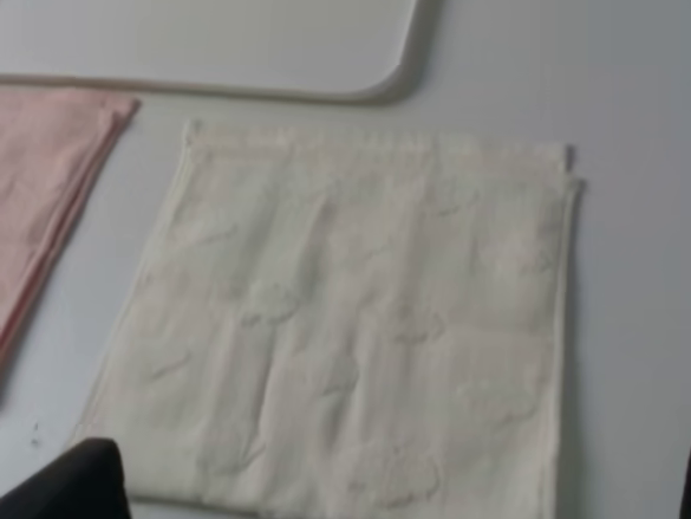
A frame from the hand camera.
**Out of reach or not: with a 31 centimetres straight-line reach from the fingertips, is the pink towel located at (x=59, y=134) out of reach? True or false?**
true

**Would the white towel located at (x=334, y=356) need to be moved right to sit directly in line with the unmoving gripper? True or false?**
true

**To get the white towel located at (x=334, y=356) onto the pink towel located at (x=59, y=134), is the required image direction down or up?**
up

